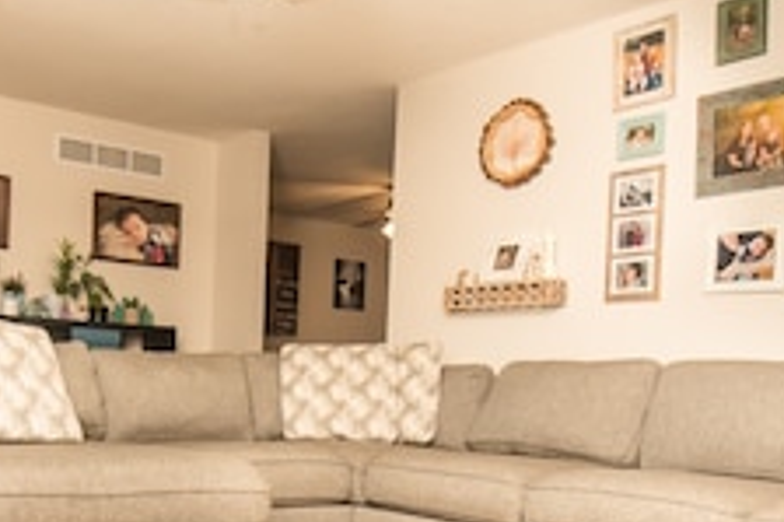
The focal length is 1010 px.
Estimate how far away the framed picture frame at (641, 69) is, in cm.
426.6
